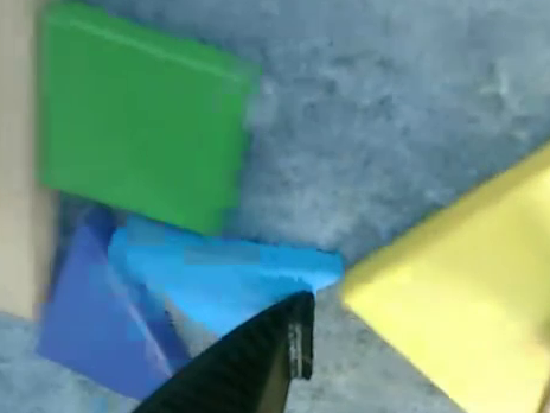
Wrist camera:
Before the grasp: does the green square fit within a 5 cm grip aperture? Yes or no? Yes
Work out which of the green square and the yellow triangle is closer to the camera. The green square
The yellow triangle at <473, 296> to the green square at <144, 106>, how far, in centimetres? 7.6 cm
